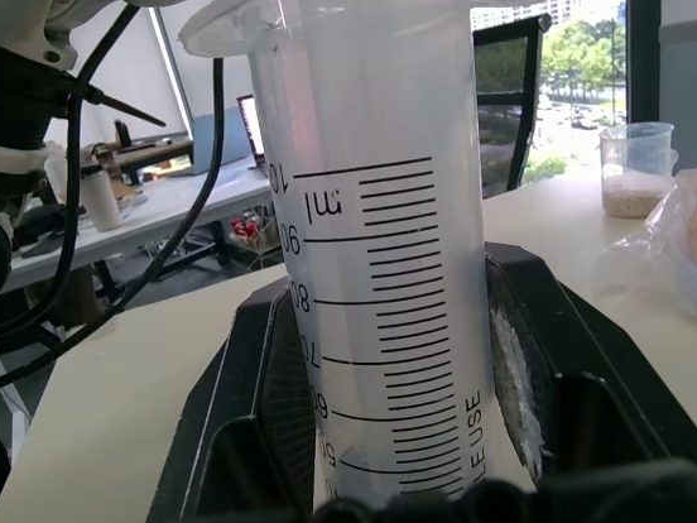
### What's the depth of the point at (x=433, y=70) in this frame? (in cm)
About 6.9 cm

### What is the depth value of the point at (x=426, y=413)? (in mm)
About 77 mm

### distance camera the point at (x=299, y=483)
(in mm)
About 68 mm

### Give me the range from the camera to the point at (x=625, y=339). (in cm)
About 6.4 cm

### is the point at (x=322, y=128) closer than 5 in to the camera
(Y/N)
Y

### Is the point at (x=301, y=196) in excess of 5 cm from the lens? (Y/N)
Y

